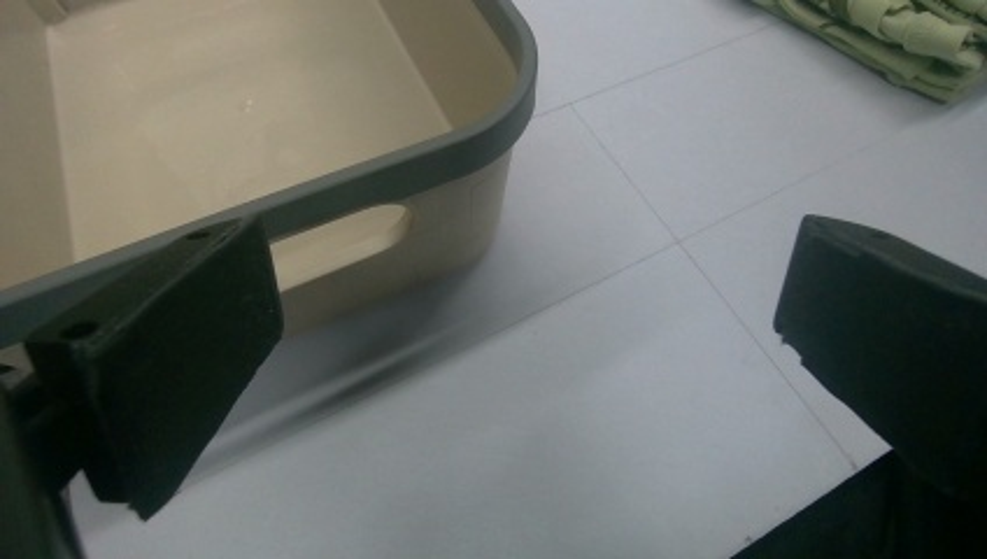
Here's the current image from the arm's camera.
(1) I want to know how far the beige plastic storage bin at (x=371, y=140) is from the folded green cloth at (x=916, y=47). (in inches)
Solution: 10.6in
